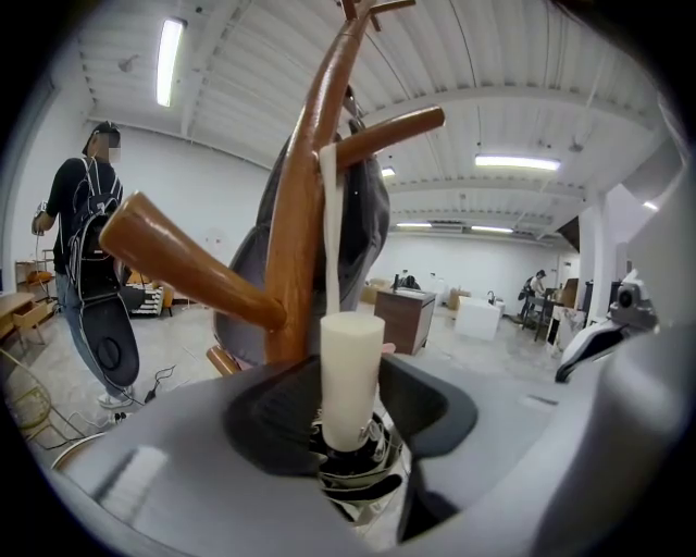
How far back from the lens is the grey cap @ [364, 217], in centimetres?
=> That's 11.2 cm.
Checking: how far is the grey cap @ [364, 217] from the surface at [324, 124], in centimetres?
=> About 7.6 cm.
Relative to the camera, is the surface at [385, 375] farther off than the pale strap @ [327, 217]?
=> no
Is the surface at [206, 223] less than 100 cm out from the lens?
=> no
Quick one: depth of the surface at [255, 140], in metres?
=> 2.056 m from the camera.
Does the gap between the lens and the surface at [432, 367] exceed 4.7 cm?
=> yes
